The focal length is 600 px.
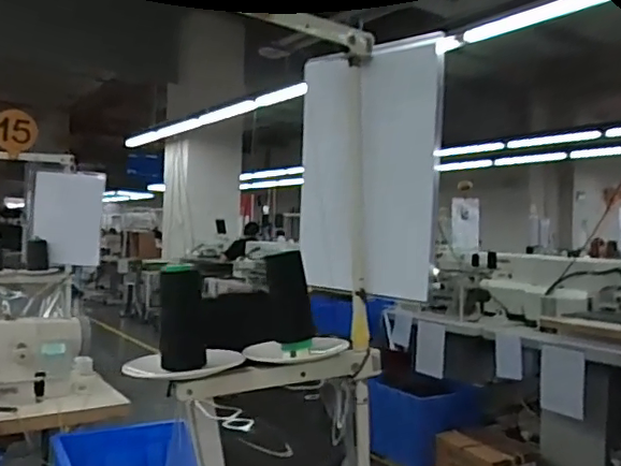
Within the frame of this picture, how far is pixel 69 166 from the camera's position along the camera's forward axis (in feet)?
6.72

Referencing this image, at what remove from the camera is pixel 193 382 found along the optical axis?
62.6 cm

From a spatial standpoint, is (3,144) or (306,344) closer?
(306,344)

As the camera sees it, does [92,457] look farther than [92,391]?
No

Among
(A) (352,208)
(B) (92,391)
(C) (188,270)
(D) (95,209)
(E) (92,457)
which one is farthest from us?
(D) (95,209)

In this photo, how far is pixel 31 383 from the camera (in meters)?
1.61

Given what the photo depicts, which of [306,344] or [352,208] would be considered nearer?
[306,344]

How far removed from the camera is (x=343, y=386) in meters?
0.76

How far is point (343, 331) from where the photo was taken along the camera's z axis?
78.3 cm

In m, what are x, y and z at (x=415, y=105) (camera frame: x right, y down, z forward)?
(0.128, -0.155, 0.736)

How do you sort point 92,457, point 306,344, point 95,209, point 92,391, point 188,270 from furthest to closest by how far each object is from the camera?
1. point 95,209
2. point 92,391
3. point 92,457
4. point 306,344
5. point 188,270

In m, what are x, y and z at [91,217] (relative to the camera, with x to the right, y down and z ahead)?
(-0.752, -0.054, 2.077)

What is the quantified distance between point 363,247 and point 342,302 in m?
0.08

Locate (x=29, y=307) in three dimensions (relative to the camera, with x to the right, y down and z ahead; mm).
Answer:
(-913, 243, 1962)

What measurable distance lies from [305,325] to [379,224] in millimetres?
157

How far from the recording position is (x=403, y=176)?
29.19 inches

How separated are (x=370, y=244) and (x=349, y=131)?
0.507ft

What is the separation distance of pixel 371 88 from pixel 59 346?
125.5cm

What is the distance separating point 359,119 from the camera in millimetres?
783

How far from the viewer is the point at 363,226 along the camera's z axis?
775 millimetres

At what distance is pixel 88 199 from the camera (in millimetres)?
2068

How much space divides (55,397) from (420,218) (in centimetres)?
130.3

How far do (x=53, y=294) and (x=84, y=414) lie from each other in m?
0.54
